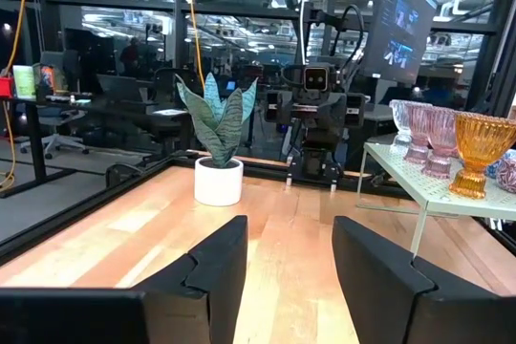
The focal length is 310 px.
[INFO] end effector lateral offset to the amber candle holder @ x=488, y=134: right by 236 millimeters
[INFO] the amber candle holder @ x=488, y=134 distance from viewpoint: 332 millimeters
